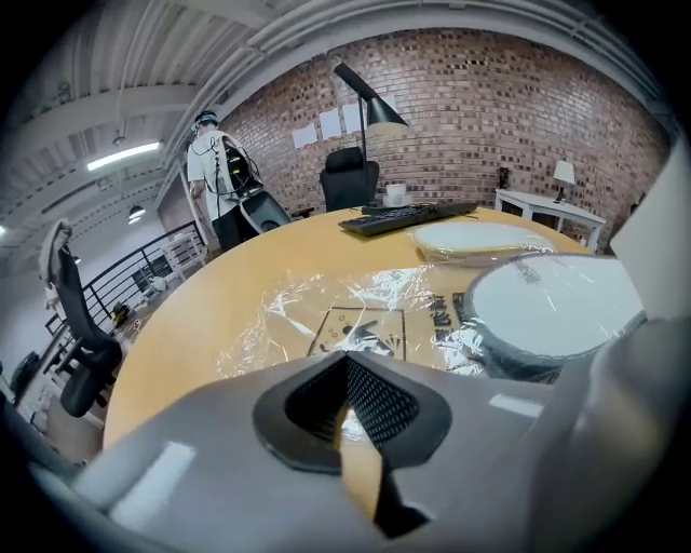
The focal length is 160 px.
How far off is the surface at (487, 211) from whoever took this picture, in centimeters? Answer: ~43.9 centimeters
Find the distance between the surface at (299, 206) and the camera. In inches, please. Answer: ~79.9 inches
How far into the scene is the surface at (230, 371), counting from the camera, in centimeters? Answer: ~11.7 centimeters
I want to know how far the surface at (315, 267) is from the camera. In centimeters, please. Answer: ~26.1 centimeters
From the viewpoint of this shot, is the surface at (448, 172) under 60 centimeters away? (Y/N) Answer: N
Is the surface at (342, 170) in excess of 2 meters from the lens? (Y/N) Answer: N
